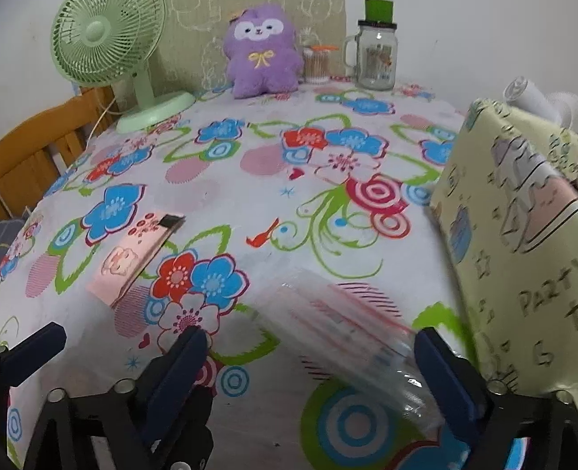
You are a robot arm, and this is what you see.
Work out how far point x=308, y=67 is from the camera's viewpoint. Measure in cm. That's 46.3 centimetres.
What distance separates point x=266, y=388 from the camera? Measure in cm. The camera is 11.6 centimetres from point x=266, y=388.
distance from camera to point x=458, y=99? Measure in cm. Close to 56.3 centimetres.
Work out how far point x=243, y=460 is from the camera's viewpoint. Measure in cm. I'd estimate 9.0 centimetres.
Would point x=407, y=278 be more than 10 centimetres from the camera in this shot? yes
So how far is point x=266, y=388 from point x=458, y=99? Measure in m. Somewhere around 0.778 metres.
